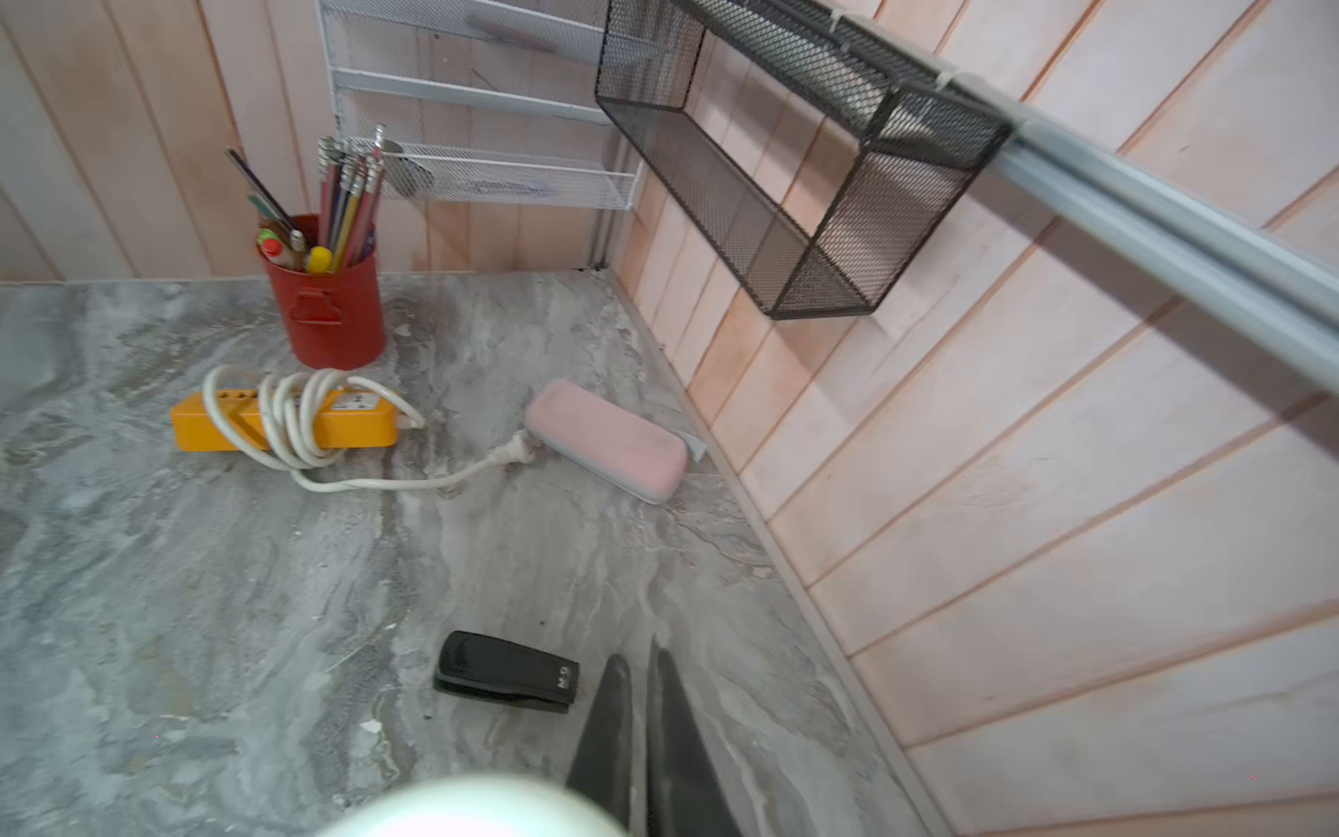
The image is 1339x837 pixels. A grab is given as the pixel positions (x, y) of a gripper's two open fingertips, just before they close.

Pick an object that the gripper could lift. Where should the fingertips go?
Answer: [[499, 721], [519, 641]]

